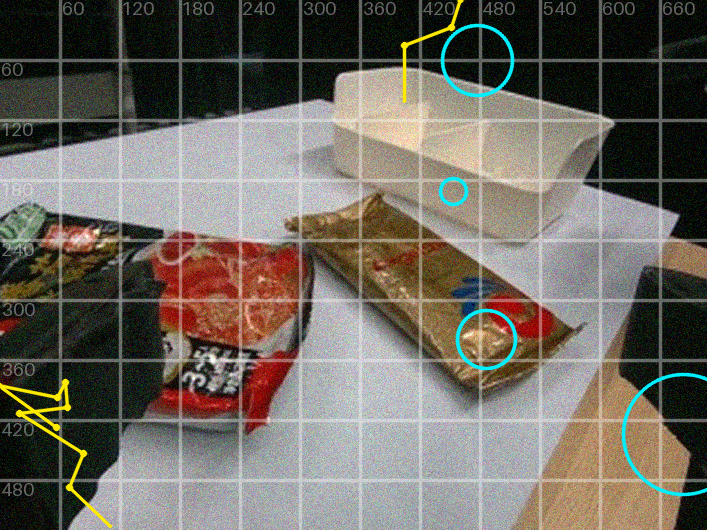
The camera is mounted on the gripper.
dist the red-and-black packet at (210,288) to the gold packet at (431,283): 13.2 cm
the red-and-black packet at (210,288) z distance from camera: 24.8 cm
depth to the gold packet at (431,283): 29.8 cm
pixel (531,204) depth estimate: 37.5 cm
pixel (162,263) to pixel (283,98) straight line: 145.8 cm
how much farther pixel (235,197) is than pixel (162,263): 15.4 cm
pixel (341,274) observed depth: 33.6 cm
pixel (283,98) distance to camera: 160.4 cm
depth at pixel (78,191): 39.4 cm
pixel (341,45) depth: 134.5 cm
